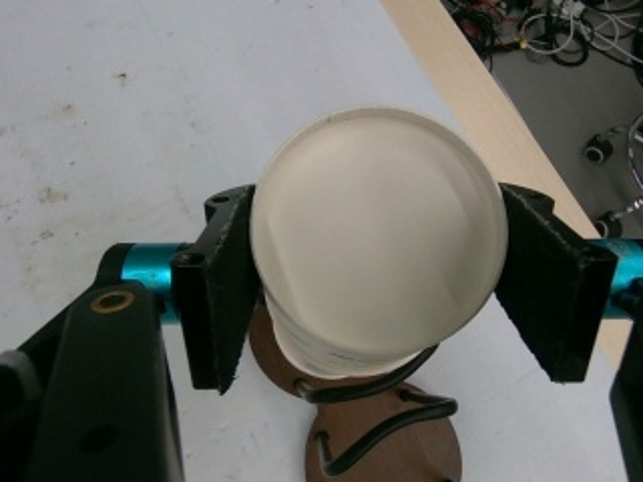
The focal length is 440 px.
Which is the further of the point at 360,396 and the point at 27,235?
the point at 27,235

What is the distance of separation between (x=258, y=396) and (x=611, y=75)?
1.448m

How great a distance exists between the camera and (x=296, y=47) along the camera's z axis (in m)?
0.396

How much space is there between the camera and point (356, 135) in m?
0.098

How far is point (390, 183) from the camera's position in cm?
9.7

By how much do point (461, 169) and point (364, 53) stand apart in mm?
343

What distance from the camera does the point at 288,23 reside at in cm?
40.3

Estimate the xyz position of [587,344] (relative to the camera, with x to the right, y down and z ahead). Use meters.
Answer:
(0.049, 0.019, 0.078)

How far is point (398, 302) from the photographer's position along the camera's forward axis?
0.301 ft

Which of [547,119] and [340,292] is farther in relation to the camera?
[547,119]

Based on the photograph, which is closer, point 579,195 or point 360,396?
point 360,396

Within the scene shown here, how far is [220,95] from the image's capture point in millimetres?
375

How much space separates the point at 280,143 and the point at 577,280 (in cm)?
31.5

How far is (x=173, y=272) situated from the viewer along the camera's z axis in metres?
0.077

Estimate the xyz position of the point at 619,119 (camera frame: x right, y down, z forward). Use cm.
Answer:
(86.1, -35.1, 121.4)

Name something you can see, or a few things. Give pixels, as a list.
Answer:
- rack [386, 446]

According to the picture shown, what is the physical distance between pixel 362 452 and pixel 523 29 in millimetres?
1420

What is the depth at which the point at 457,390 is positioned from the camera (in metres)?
0.319
